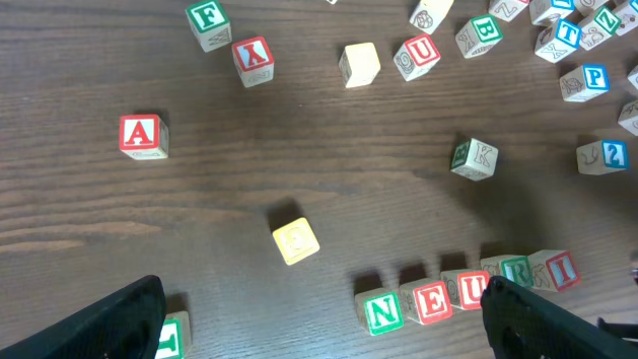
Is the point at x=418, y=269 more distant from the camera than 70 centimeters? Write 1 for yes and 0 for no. 0
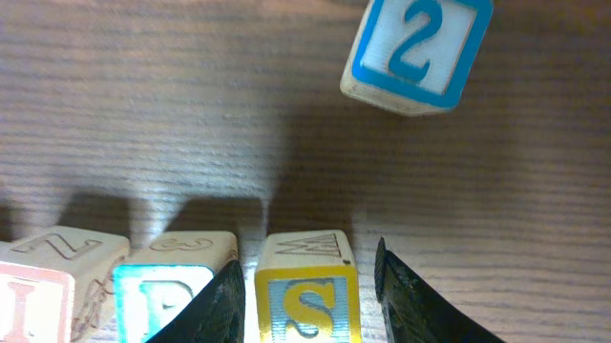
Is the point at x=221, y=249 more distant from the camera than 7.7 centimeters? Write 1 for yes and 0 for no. 1
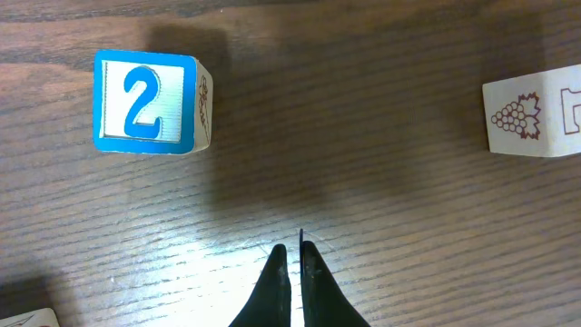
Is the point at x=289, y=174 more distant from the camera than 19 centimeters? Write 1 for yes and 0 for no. 0
